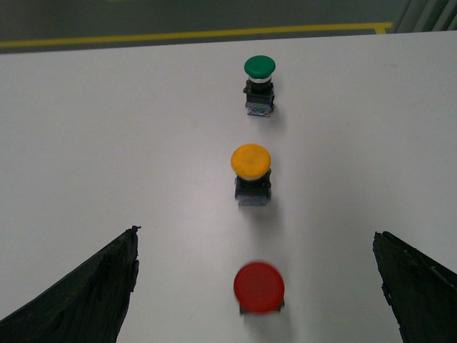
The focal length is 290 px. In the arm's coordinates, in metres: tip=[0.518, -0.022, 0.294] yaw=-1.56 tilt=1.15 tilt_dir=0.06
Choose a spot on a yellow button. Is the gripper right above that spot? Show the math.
Yellow button: pixel (251, 160)
Where the gripper would land: (259, 309)
Offset right in the image ≈ 0.000 m
Offset up in the image ≈ 0.126 m
Image right, in the arm's axes = (cos(yaw), sin(yaw)) = (cos(-1.56), sin(-1.56)) = (0.011, -1.000)
Image up, in the arm's axes = (-sin(yaw), cos(yaw)) = (1.000, 0.011)
Move = offset right * image right + offset up * image up = 0.000 * (0.011, -1.000) + 0.126 * (1.000, 0.011) = (0.126, 0.001) m
New position = tip + move = (0.518, -0.022) + (0.126, 0.001) = (0.644, -0.021) m
Length of the move = sqrt(0.126^2 + 0.001^2) = 0.126 m
Lined up (within 0.02 m)? 0.126 >= 0.02, so no
